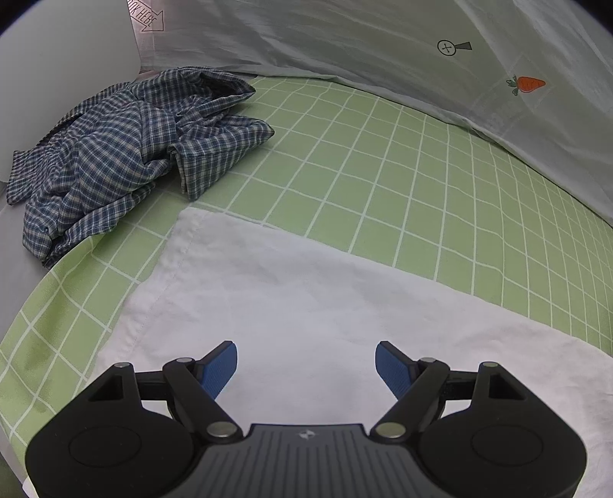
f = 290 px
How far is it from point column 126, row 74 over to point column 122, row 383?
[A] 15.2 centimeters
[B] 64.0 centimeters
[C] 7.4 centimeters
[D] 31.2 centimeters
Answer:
[B]
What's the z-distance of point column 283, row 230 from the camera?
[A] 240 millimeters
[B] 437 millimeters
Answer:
[A]
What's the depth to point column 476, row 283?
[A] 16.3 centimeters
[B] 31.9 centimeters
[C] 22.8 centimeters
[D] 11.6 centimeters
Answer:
[C]
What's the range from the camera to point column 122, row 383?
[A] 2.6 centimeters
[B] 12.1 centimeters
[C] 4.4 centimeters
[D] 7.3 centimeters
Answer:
[D]
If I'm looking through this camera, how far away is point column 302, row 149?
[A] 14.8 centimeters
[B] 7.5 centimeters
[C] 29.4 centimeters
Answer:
[C]
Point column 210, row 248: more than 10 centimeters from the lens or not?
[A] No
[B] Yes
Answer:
[B]
